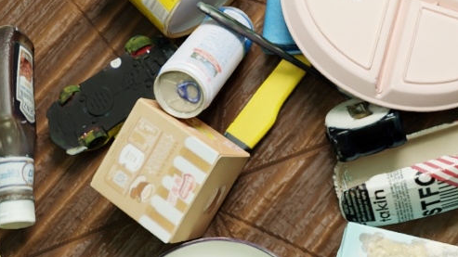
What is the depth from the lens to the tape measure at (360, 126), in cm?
76.4
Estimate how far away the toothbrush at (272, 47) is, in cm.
79.5
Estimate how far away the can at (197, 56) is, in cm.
78.9
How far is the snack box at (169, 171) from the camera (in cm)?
77.4
